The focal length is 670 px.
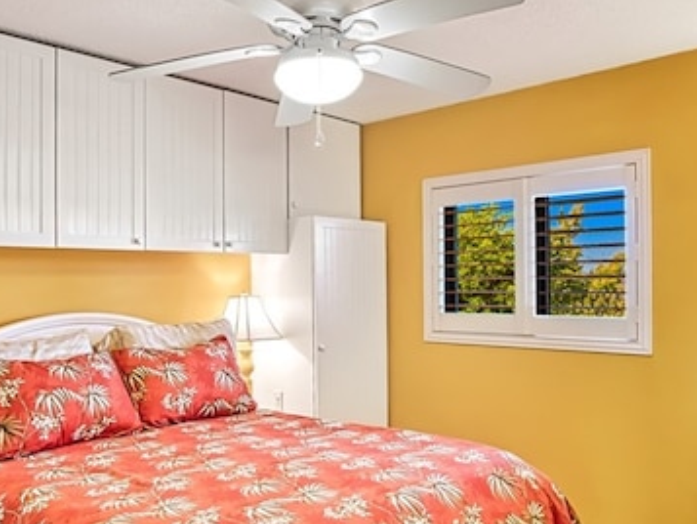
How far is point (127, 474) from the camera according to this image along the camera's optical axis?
2.08m

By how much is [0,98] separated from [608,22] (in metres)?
2.57

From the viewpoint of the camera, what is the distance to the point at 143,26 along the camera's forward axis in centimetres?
282

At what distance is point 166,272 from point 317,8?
213 centimetres

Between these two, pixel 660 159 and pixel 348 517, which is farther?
pixel 660 159

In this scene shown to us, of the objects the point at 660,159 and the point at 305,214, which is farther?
the point at 305,214

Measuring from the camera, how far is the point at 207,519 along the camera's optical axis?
1.67m

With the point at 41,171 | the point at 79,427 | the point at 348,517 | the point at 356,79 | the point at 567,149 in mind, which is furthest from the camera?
the point at 567,149

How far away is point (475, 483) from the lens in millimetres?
2070

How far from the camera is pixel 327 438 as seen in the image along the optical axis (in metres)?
2.57

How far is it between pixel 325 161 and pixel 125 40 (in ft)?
5.17

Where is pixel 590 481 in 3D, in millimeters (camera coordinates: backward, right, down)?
(-3433, 1247, 1135)

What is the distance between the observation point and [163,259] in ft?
12.3

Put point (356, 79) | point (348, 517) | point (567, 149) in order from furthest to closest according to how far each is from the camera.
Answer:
point (567, 149)
point (356, 79)
point (348, 517)

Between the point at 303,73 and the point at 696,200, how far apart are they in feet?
6.92

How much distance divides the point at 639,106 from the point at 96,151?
263 cm

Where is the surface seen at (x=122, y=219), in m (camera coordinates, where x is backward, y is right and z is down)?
(-3.25, -1.11, -0.20)

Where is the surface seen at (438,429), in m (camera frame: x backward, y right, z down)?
(-4.05, 0.55, 1.02)

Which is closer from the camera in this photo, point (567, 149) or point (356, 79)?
point (356, 79)

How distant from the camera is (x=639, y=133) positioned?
333 centimetres

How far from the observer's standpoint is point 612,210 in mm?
3420

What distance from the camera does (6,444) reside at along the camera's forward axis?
7.43 ft

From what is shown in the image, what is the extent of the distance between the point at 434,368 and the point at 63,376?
2.26 m
